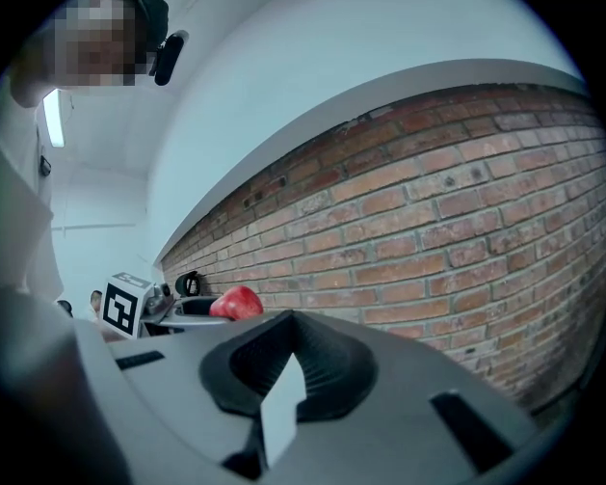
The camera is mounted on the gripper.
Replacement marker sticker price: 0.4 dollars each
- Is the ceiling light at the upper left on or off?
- It is on
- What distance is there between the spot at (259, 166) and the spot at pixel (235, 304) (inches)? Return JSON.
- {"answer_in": 16.0}
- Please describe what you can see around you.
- My view is a wide fisheye image with a grey gripper body and black ridged parts in the foreground. A brick wall with a white wall above it curves across the right, and a shiny red object sits near a cube with a black and white marker pattern. A person with a blurred face stands close by on the left, under a lit ceiling lamp.
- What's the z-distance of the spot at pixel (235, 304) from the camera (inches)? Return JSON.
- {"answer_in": 7.6}
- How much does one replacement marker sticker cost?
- 0.4 dollars
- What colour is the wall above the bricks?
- White
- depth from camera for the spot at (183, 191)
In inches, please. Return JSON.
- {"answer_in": 23.4}
